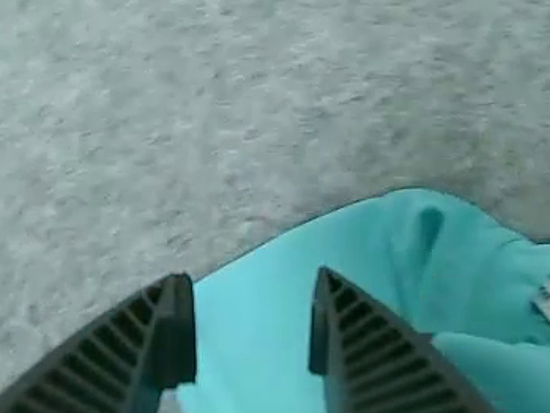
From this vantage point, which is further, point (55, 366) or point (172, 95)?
point (172, 95)

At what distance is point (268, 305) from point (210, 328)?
0.079 ft

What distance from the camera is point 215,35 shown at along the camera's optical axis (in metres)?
0.324

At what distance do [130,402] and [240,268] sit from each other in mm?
178

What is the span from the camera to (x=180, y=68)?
1.050ft

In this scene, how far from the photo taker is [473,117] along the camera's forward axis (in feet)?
0.938

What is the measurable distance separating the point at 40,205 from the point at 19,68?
0.251ft

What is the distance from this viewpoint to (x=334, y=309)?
121mm

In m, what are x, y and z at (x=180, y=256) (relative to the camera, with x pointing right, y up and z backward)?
(-0.038, -0.020, -0.285)

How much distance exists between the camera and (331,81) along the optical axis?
304mm

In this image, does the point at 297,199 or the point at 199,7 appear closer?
the point at 297,199

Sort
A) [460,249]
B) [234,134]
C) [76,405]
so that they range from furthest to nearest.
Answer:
[234,134] → [460,249] → [76,405]

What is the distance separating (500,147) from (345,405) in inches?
7.98

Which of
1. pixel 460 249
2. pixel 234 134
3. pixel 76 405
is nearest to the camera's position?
pixel 76 405

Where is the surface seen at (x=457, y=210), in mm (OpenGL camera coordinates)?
(67, -1, -265)

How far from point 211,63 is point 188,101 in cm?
2.1

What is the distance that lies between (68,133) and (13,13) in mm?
83

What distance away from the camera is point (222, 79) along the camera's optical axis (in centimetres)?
31.4

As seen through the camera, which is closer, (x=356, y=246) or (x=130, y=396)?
(x=130, y=396)

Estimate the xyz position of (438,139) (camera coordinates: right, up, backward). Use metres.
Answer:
(0.065, 0.027, -0.285)

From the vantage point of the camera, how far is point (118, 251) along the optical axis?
0.953ft

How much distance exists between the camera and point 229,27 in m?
0.324

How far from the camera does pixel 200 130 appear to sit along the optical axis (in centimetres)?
30.6
